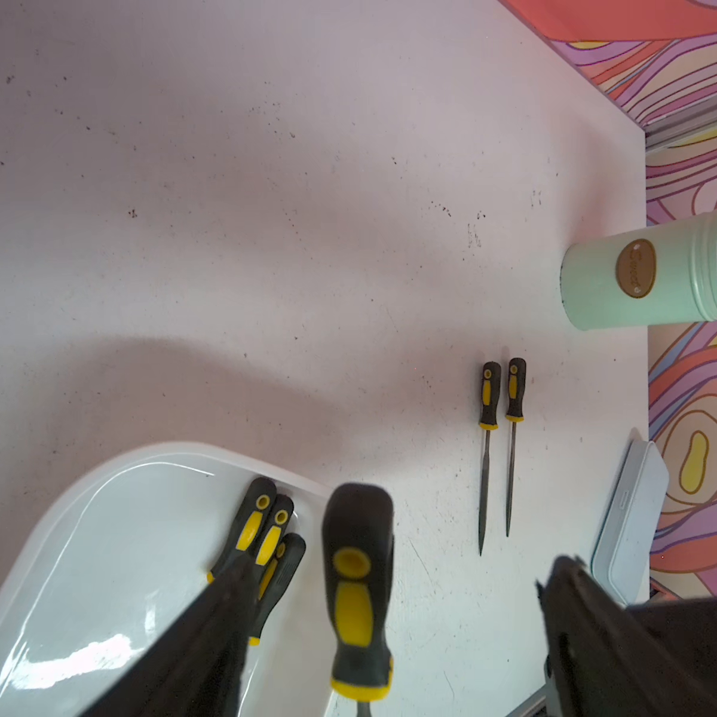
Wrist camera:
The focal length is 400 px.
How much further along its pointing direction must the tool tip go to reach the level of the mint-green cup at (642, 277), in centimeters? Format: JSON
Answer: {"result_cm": 34.2}
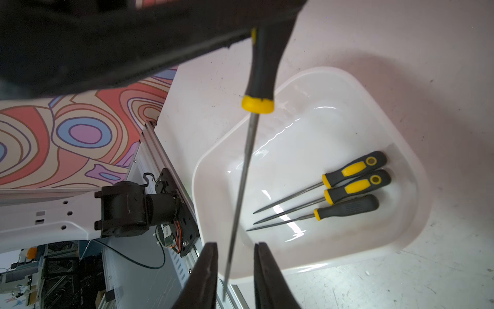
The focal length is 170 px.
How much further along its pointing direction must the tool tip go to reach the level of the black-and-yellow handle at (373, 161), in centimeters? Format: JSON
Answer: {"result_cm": 9.1}
